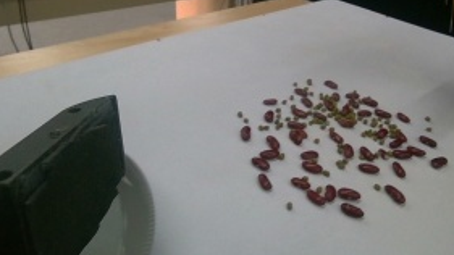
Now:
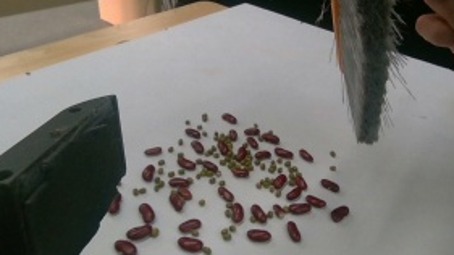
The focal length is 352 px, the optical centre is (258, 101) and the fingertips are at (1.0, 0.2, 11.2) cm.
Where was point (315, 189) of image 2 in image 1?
[414, 143]
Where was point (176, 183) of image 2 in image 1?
[294, 125]
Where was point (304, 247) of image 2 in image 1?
[408, 182]
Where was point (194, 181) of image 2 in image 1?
[307, 126]
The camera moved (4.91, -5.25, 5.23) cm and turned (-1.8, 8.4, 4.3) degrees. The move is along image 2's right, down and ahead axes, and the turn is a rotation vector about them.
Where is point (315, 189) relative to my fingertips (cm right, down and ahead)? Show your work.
Same point in image 1: (414, 143)
Lens distortion: small
Without the rotation = (414, 143) rotated by (1.8, -8.4, -4.3) degrees = (357, 121)
Disparity in y = 121 − 189 = -68 px
Pixels from centre = 121 − 101 = 20 px
Depth = (focal length × move down − pixels from centre × move ahead) ÷ disparity = (352 × (-5.25) − 20 × 5.23) ÷ (-68) = (-1848 − 104.6) ÷ (-68) = -1952.6 ÷ (-68) = 28.7 cm
Right of the camera = (x − centre x) × depth ÷ focal length = (315 − 258) × 28.7 ÷ 352 = 4.6 cm
Down from the camera = (y − centre y) × depth ÷ focal length = (189 − 101) × 28.7 ÷ 352 = 7.2 cm
Offset = (right, down, depth) − fingertips = (4.6, 7.2, 28.7) − (1.0, 0.2, 11.2) = (3.6, 7.0, 17.5) cm
Between the fingers? no
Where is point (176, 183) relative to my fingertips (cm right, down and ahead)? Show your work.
Same point in image 1: (294, 125)
Lens distortion: small
Without the rotation = (294, 125) rotated by (1.8, -8.4, -4.3) degrees = (244, 113)
Disparity in y = 113 − 183 = -70 px
Pixels from centre = 113 − 101 = 12 px
Depth = (focal length × move down − pixels from centre × move ahead) ÷ disparity = (352 × (-5.25) − 12 × 5.23) ÷ (-70) = (-1848 − 62.76) ÷ (-70) = -1910.76 ÷ (-70) = 27.3 cm
Right of the camera = (x − centre x) × depth ÷ focal length = (176 − 258) × 27.3 ÷ 352 = -6.4 cm
Down from the camera = (y − centre y) × depth ÷ focal length = (183 − 101) × 27.3 ÷ 352 = 6.4 cm
Offset = (right, down, depth) − fingertips = (-6.4, 6.4, 27.3) − (1.0, 0.2, 11.2) = (-7.4, 6.2, 16.1) cm
Between the fingers? no
